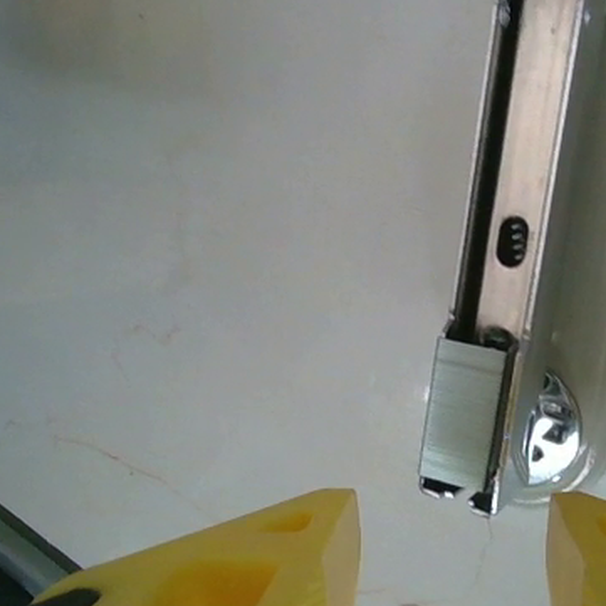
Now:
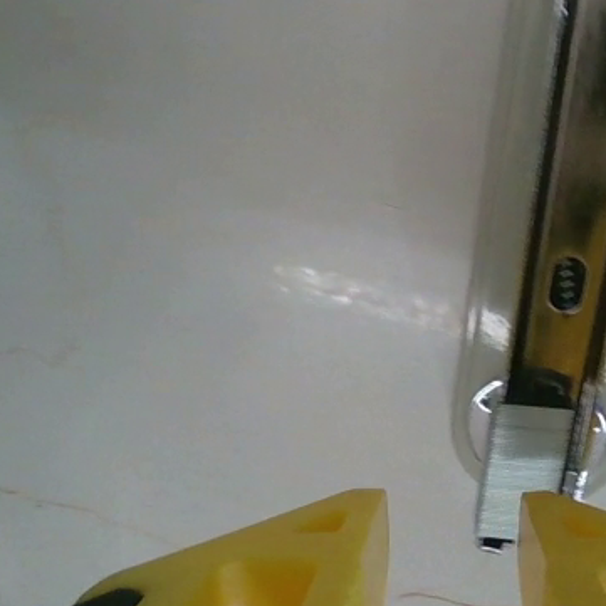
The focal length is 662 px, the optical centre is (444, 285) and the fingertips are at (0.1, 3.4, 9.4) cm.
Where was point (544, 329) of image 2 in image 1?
[492, 287]
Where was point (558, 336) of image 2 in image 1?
[503, 292]
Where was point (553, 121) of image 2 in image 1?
[499, 104]
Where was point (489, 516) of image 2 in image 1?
[429, 455]
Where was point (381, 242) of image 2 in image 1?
[408, 242]
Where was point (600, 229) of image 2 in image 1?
[540, 192]
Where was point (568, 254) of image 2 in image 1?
[514, 216]
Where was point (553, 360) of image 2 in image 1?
[499, 315]
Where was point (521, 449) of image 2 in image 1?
[459, 387]
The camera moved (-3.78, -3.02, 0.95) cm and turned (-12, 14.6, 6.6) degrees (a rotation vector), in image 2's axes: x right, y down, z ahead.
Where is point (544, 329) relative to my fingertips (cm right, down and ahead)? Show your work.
Match in image 1: (492, 287)
Lens distortion: small
Without the rotation = (492, 287) rotated by (12, -14.6, -6.6) degrees = (312, 149)
Shift in x = 312 − 544 = -232 px
Pixels from centre = 312 − 444 = -132 px
Depth = (focal length × move right − pixels from centre × move ahead) / shift = (662 × (-3.78) − (-132) × 0.95) / (-232) = (-2502.36 − (-125.4)) / (-232) = -2376.96 / (-232) = 10.2 cm
Right of the camera = (x − centre x) × depth / focal length = (544 − 444) × 10.2 / 662 = 1.5 cm
Down from the camera = (y − centre y) × depth / focal length = (329 − 285) × 10.2 / 662 = 0.7 cm
From the fingertips = (right, down, depth) − fingertips = (1.5, 0.7, 10.2) − (0.1, 3.4, 9.4) = (1.4, -2.7, 0.8) cm
Between the fingers? no
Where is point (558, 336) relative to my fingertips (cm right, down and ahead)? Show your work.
Match in image 1: (503, 292)
Lens distortion: small
Without the rotation = (503, 292) rotated by (12, -14.6, -6.6) degrees = (325, 153)
Shift in x = 325 − 558 = -233 px
Pixels from centre = 325 − 444 = -119 px
Depth = (focal length × move right − pixels from centre × move ahead) / shift = (662 × (-3.78) − (-119) × 0.95) / (-233) = (-2502.36 − (-113.05)) / (-233) = -2389.31 / (-233) = 10.3 cm
Right of the camera = (x − centre x) × depth / focal length = (558 − 444) × 10.3 / 662 = 1.8 cm
Down from the camera = (y − centre y) × depth / focal length = (336 − 285) × 10.3 / 662 = 0.8 cm
From the fingertips = (right, down, depth) − fingertips = (1.8, 0.8, 10.3) − (0.1, 3.4, 9.4) = (1.7, -2.6, 0.9) cm
Between the fingers? no
